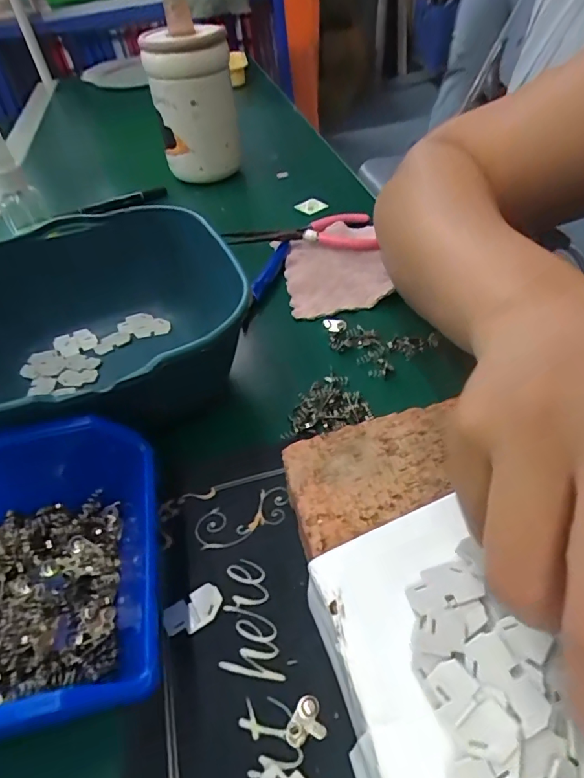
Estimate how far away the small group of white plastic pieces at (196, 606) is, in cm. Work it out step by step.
Edge pixels: (165, 631), (221, 594)
Actual span ≈ 2.9 cm
Apparent span = √((221 - 165)² + (631 - 594)²) = 67 px
Focal length ≈ 490 px
Depth = focal length · actual span / apparent span = 490 · 2.9 / 67 = 21.2 cm
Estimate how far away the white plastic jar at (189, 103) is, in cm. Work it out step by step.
Edge pixels: (197, 23), (219, 181)
Actual span ≈ 17.4 cm
Apparent span = √((219 - 197)² + (181 - 23)²) = 160 px
Depth = focal length · actual span / apparent span = 490 · 17.4 / 160 = 53.3 cm
